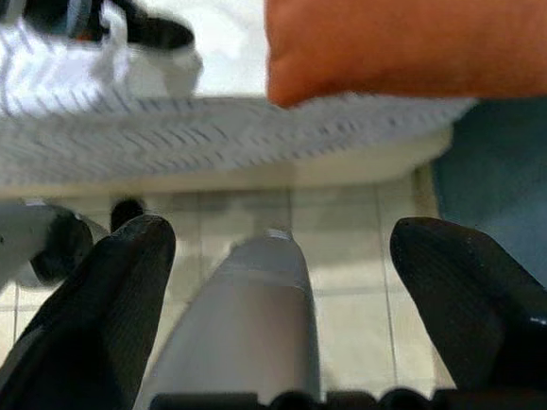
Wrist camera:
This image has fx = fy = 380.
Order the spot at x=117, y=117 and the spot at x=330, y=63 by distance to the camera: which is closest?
spot at x=330, y=63

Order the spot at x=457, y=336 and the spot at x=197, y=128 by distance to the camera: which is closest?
spot at x=457, y=336

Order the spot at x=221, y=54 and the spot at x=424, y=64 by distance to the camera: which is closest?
spot at x=424, y=64

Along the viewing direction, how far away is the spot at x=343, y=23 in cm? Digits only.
26.4

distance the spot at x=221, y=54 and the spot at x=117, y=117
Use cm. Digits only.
12.7

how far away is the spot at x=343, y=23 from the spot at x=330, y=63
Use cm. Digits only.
2.7

